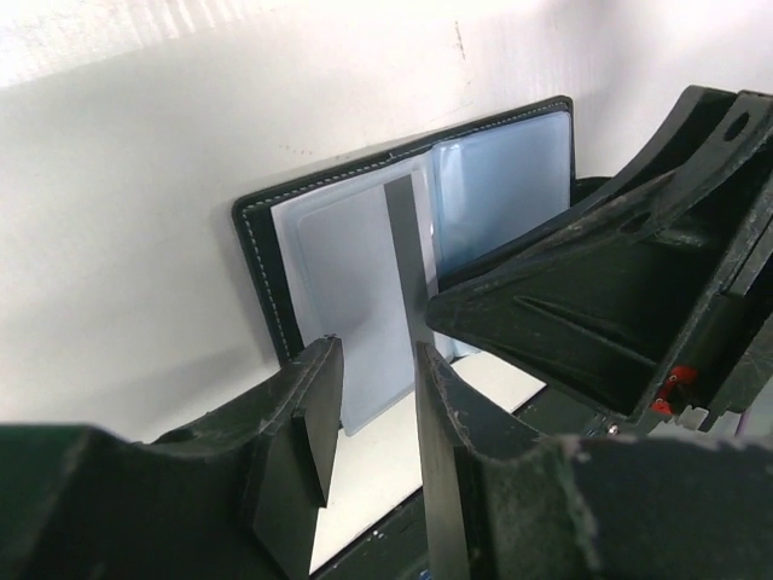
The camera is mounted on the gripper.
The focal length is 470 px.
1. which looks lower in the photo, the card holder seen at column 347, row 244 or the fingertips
the fingertips
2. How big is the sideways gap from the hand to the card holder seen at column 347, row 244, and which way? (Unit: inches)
left by 0.5 inches
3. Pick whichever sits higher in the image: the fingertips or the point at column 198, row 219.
the point at column 198, row 219
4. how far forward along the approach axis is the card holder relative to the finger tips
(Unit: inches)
approximately 1.5 inches
